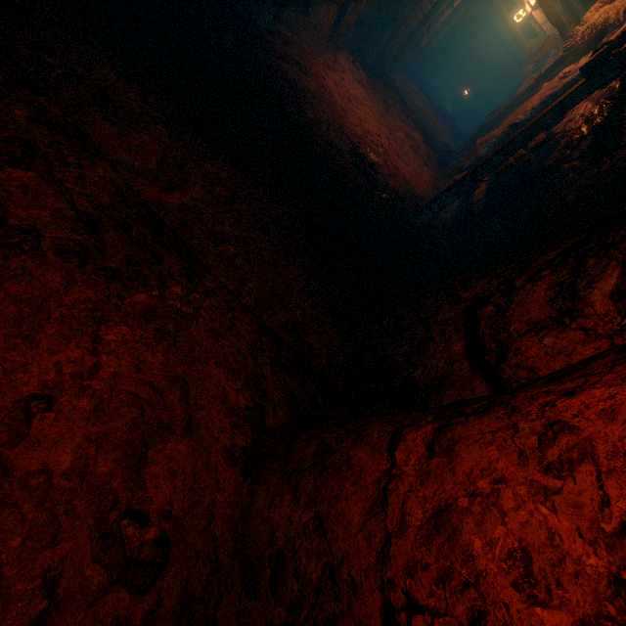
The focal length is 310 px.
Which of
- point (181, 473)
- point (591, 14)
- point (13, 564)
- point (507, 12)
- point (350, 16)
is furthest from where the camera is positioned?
point (507, 12)

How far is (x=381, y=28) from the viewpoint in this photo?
1040 centimetres

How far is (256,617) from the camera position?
141 cm

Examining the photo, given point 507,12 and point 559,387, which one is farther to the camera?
point 507,12

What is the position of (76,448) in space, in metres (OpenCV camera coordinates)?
(-1.03, 0.59, 1.37)

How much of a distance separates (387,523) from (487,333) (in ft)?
4.79

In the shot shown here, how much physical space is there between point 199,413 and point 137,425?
30 centimetres

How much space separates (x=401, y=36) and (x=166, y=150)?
1225 cm

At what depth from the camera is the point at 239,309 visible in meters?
2.27

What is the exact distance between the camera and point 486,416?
4.42 ft

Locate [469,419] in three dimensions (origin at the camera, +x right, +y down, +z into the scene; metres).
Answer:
(0.69, 0.47, 1.38)

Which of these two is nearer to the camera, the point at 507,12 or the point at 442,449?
the point at 442,449

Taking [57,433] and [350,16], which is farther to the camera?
[350,16]

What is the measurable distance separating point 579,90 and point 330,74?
14.6 ft

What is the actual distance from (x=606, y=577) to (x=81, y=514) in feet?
5.81

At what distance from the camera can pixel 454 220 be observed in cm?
651

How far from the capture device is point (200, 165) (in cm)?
254

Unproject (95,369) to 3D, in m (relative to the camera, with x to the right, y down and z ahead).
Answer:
(-1.06, 0.27, 1.52)

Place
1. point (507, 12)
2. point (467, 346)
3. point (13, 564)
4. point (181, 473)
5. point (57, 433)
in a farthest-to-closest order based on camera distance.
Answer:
point (507, 12) → point (467, 346) → point (181, 473) → point (57, 433) → point (13, 564)

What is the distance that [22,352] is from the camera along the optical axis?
4.56ft

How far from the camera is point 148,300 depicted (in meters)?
1.84

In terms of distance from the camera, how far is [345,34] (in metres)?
8.68

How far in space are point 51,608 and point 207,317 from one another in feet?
4.57
